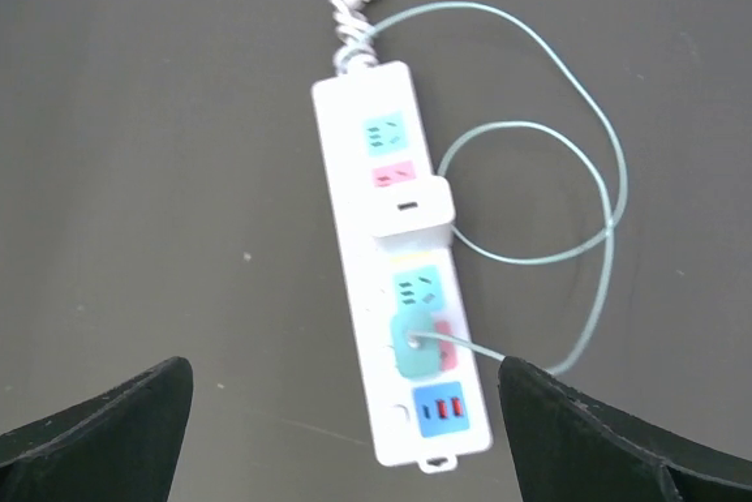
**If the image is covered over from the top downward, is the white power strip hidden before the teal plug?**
yes

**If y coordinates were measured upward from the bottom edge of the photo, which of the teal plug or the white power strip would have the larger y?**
the white power strip

